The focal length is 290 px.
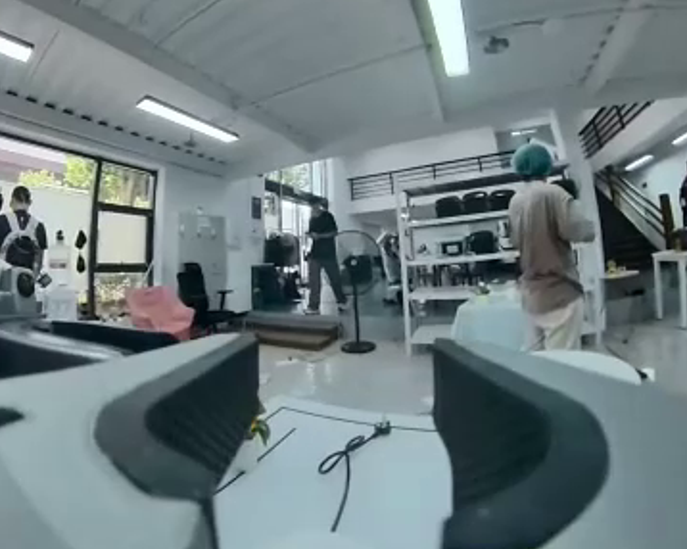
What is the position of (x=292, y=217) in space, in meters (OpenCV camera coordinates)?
(-0.916, -0.989, 5.062)

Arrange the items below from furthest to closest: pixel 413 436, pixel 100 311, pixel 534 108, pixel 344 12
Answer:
pixel 100 311 > pixel 534 108 > pixel 344 12 > pixel 413 436

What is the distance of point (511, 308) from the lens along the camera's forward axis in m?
1.998

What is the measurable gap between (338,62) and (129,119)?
267.1 cm

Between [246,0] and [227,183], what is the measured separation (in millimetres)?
3584

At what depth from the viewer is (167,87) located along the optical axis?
219.3cm

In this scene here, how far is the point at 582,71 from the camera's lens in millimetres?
2094

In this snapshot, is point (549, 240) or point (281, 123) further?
point (281, 123)

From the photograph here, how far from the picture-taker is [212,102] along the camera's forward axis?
2.591 metres

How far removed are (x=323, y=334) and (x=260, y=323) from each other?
96.2cm

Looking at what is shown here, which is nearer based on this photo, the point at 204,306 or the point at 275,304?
the point at 204,306

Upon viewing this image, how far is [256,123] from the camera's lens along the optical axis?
3.030m

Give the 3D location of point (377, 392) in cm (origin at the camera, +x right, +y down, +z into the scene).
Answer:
(27.3, 98.9, 242.6)

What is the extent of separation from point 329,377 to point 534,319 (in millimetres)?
1957

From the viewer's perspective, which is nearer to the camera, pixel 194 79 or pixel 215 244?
pixel 194 79

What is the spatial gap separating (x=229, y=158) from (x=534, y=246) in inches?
180.36

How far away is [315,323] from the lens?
3872 mm

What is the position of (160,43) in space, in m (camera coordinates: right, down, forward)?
(-1.501, -1.740, 1.587)

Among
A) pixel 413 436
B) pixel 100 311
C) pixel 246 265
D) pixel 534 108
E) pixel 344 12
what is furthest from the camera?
pixel 246 265

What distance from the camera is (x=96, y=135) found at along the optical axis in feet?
8.712

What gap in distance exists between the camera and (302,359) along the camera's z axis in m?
3.262

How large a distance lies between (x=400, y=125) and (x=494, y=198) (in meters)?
1.602

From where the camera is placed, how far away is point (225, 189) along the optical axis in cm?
459.9
